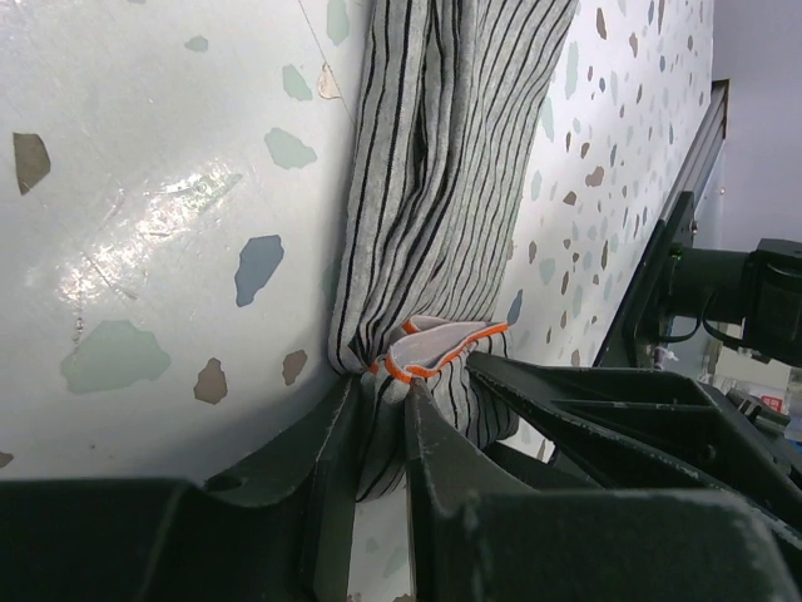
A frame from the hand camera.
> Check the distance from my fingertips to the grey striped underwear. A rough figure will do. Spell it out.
ten centimetres
